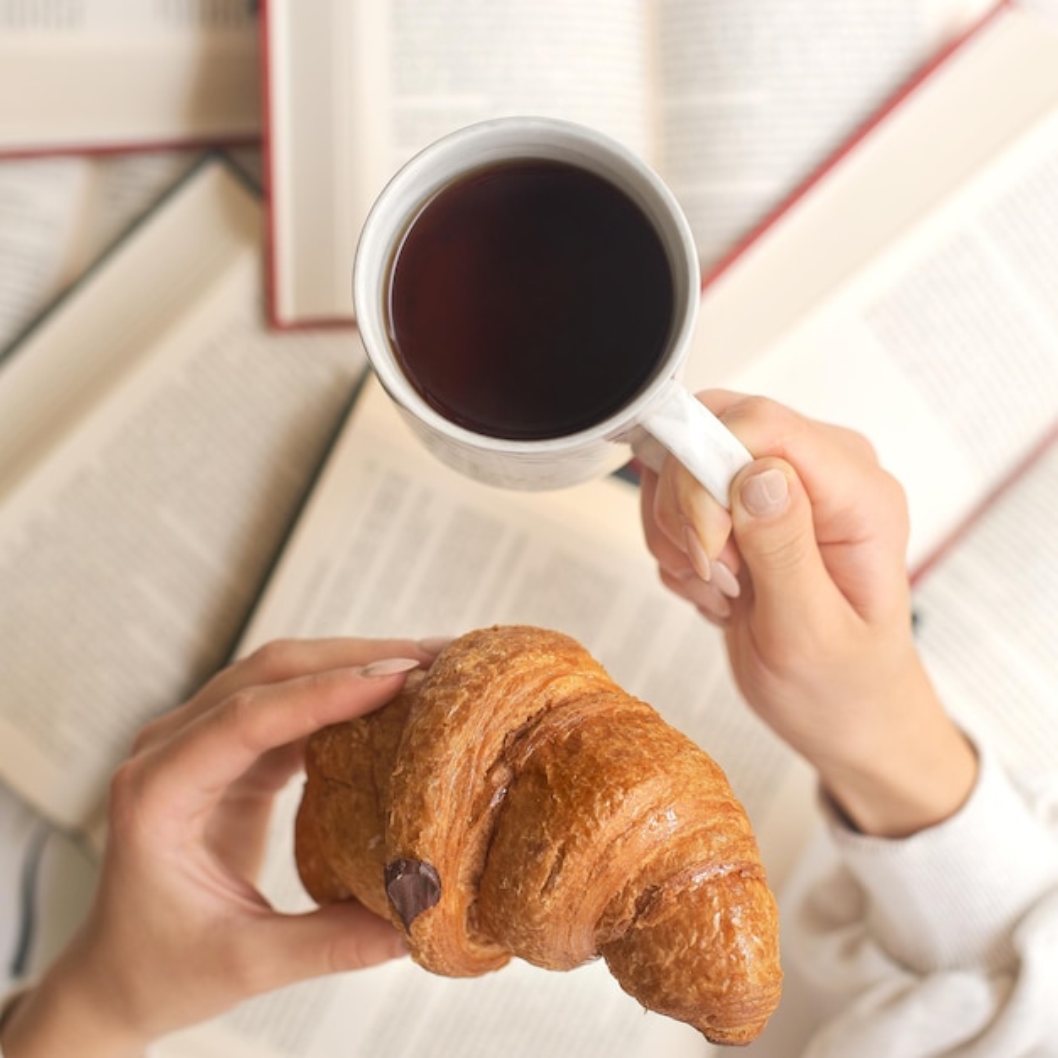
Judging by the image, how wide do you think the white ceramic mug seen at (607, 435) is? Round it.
9 cm

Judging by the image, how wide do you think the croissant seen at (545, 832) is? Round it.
8 cm

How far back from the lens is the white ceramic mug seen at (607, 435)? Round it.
38 cm

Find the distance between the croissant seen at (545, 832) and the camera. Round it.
37 cm

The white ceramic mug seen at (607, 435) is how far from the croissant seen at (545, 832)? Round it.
10 cm

